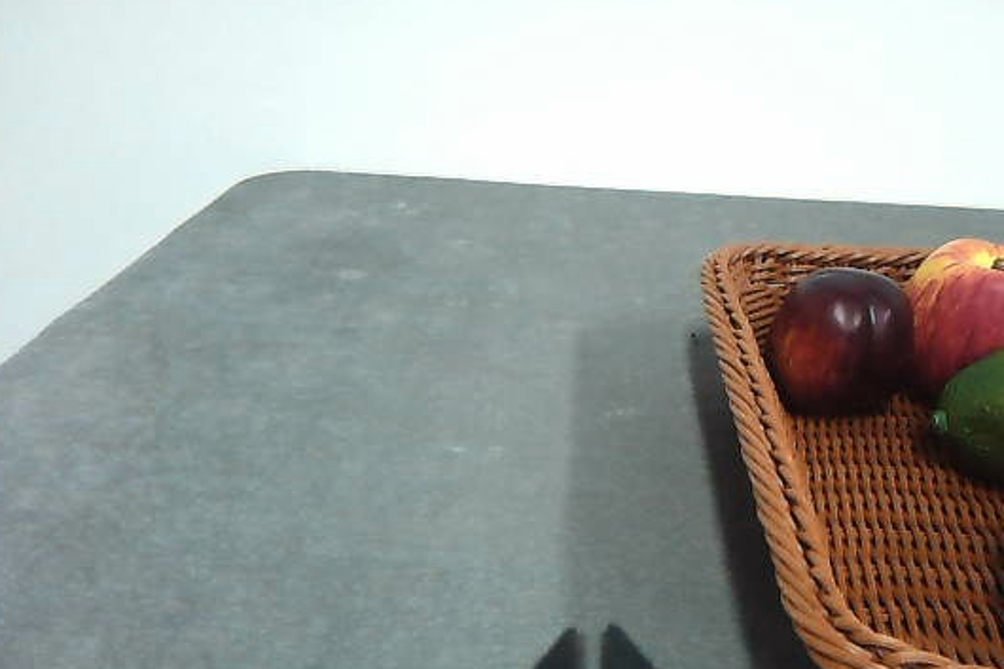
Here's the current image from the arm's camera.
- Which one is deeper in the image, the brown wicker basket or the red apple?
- The red apple.
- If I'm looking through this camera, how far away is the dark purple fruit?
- Approximately 0.360 meters.
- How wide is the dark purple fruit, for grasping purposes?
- Approximately 0.061 meters.
